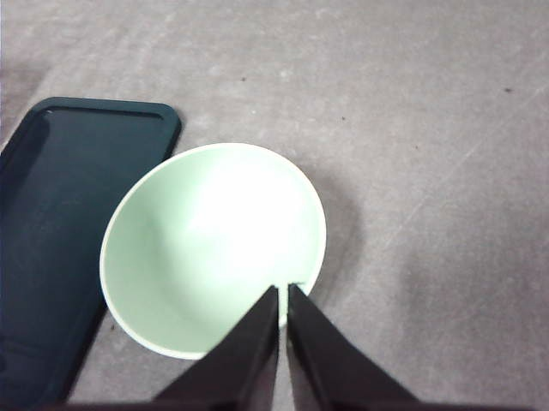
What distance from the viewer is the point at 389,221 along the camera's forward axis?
0.28 meters

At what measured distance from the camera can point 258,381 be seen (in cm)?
7.7

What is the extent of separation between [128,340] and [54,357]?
49 mm

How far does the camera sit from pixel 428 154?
0.971ft

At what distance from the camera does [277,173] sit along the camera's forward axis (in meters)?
0.26

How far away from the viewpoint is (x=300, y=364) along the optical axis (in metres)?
0.09

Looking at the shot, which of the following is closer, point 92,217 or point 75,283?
point 75,283

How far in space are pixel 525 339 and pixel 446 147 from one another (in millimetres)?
142

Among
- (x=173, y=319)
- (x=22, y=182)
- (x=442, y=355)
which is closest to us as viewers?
(x=442, y=355)

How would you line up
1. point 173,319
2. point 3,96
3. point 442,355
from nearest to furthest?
point 442,355 → point 173,319 → point 3,96

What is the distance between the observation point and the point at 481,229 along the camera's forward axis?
0.26 meters

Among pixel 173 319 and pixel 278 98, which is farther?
pixel 278 98

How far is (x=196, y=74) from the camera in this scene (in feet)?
1.24

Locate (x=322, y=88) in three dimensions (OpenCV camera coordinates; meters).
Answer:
(0.036, -0.103, 0.345)

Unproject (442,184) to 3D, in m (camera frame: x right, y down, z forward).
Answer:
(0.116, -0.015, 0.282)

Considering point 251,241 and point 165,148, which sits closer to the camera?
point 251,241

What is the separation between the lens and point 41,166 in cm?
34.4

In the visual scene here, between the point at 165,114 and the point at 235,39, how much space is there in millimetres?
114

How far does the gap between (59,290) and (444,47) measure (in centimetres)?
37.2

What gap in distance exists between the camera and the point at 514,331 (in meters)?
0.23

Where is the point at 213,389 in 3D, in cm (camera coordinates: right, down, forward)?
(-1.2, 3.3, 7.0)

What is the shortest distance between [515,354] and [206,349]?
0.18 meters

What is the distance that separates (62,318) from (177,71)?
0.801 feet
